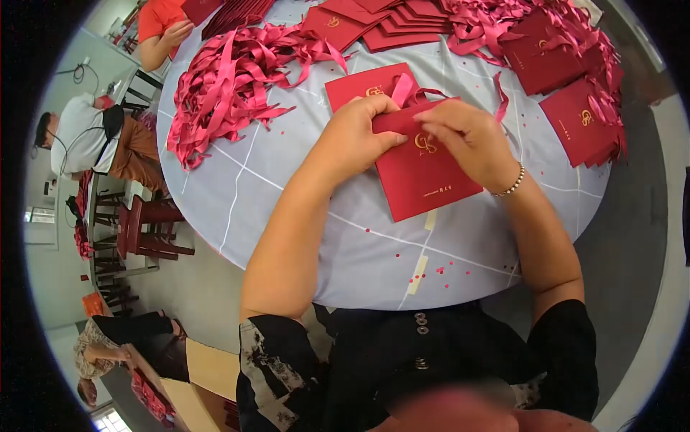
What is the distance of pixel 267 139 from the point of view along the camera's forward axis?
0.319 meters

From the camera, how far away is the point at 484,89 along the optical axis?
29.3 centimetres

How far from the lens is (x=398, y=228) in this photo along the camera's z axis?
0.298 meters

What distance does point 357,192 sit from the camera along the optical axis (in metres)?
0.304

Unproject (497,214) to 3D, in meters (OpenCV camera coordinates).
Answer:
(0.201, -0.003, 0.289)

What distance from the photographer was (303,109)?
0.315 meters

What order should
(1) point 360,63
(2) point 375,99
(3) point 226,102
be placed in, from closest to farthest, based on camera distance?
(2) point 375,99, (3) point 226,102, (1) point 360,63

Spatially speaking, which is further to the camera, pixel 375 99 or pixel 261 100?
pixel 261 100

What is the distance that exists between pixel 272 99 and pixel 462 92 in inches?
12.54

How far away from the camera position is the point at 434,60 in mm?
294

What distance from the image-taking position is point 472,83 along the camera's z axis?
299mm

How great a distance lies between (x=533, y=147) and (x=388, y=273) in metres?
0.323

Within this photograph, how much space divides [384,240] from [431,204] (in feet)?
0.268

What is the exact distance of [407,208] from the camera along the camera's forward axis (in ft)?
0.956

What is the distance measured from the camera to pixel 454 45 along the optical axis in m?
0.291

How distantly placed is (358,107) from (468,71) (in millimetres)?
255

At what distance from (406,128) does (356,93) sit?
111mm

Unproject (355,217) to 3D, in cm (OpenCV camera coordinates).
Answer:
(-1.1, 0.2, 30.2)

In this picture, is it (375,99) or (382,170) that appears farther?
(382,170)

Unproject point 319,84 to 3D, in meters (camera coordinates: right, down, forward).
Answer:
(-0.074, -0.219, 0.315)

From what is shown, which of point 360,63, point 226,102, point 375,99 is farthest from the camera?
point 360,63

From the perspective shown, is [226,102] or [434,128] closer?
[434,128]

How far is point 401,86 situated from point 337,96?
100 mm
